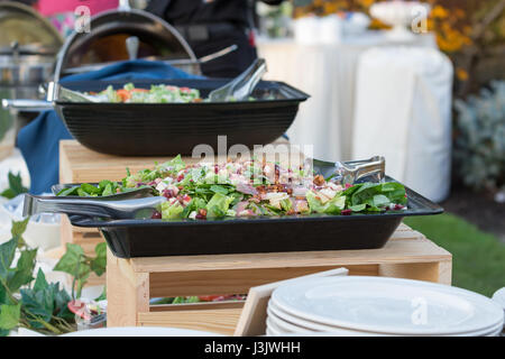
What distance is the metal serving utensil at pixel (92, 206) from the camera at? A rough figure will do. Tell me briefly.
Close to 1.4 metres.
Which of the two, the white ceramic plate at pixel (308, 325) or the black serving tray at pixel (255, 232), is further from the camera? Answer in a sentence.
The black serving tray is farther.
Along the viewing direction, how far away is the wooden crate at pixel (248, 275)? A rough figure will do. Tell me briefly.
Estimated at 1.6 metres.
